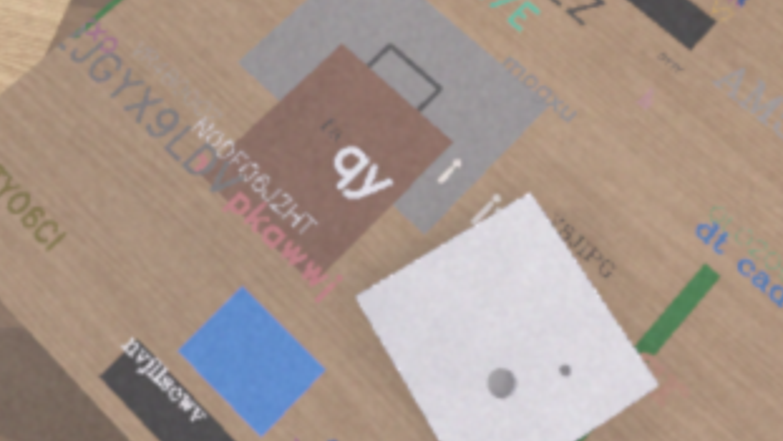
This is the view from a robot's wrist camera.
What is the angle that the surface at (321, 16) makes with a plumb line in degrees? 90
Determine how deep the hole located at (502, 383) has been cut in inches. 0.3
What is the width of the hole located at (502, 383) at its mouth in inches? 0.5
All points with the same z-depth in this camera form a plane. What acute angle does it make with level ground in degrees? 14
